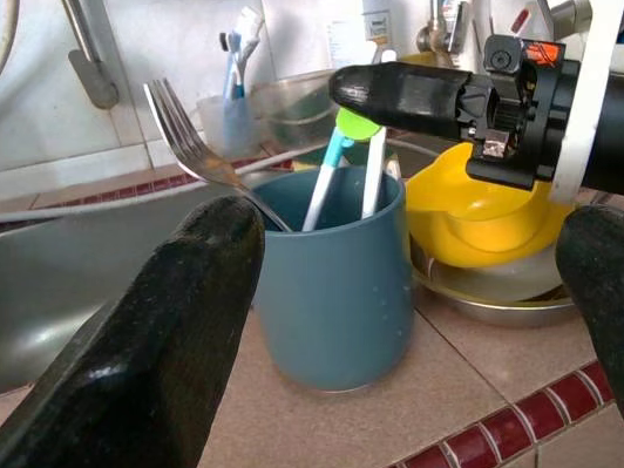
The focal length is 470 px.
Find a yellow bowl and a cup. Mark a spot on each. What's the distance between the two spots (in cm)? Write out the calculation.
Yellow bowl: pixel (470, 222), depth ≈ 24.2 cm
Cup: pixel (334, 285), depth ≈ 20.5 cm
Offset across the image ≈ 7.2 cm
Depth offset = 24.2 - 20.5 = 3.7 cm
Distance = sqrt(offset across the image^2 + depth offset^2) = sqrt(7.2^2 + 3.7^2) = 8.1 cm
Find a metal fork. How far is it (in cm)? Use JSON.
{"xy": [199, 162], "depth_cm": 24.1}
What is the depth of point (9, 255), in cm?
52.0
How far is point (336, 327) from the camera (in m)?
0.214
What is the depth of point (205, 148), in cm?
25.4
